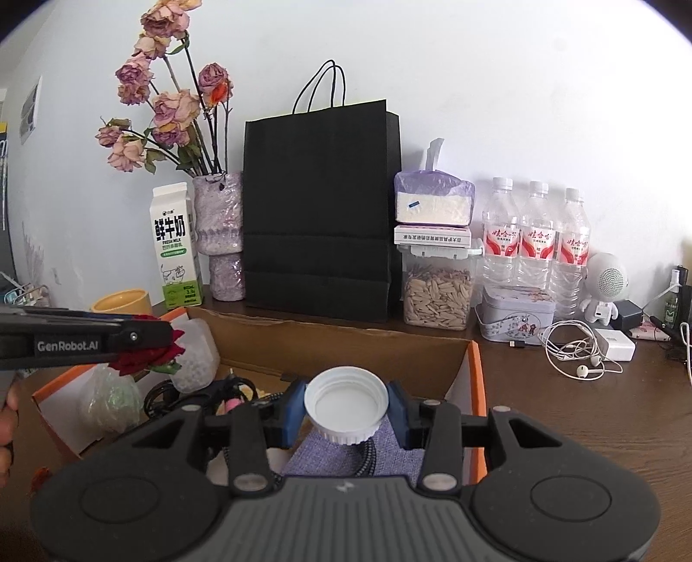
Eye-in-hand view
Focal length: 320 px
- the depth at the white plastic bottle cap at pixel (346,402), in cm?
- 13.6 cm, roughly.
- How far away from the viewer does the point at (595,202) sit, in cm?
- About 39.4 cm.
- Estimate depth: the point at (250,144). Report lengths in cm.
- That's 45.8 cm.
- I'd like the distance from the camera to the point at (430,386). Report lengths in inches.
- The camera is 11.4 in from the point at (430,386).
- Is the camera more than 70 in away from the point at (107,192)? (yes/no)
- no
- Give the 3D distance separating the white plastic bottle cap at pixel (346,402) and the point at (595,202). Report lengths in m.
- approx 0.537 m
